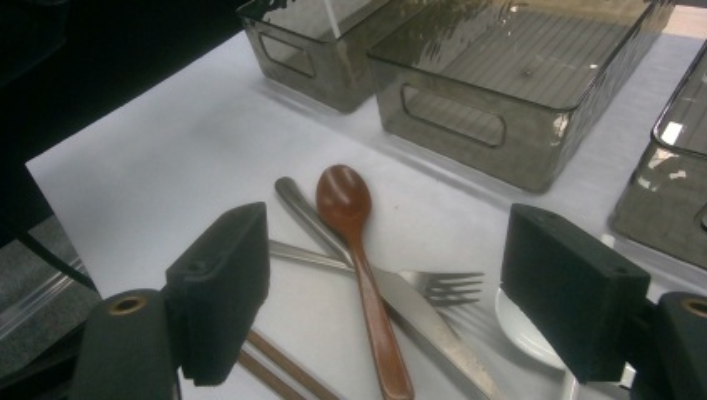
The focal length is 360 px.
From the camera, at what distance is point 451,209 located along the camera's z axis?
0.874 ft

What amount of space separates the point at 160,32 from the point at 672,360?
113.7 cm

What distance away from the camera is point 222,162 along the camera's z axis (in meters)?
0.353

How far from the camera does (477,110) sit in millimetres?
244

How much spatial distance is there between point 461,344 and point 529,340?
35mm

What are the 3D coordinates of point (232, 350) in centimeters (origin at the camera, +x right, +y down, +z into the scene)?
(-2.4, 3.0, 7.2)

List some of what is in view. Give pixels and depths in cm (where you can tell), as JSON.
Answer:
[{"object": "white spoon", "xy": [526, 329]}, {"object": "brown wooden spoon", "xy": [359, 242], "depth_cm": 24.4}, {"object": "metal fork", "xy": [451, 289], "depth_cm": 22.7}]

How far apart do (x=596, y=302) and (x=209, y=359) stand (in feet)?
0.241

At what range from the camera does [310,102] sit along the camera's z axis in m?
0.386

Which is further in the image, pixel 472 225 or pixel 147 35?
pixel 147 35

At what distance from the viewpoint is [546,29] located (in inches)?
14.91

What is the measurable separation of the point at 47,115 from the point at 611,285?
127.9 centimetres

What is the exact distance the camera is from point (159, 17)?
3.006 ft

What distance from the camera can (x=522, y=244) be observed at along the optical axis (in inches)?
3.56

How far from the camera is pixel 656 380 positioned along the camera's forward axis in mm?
60

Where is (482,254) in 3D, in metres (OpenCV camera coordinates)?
(0.085, 0.036, 0.239)

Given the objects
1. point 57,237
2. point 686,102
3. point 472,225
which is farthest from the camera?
point 57,237

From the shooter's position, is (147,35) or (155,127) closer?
(155,127)
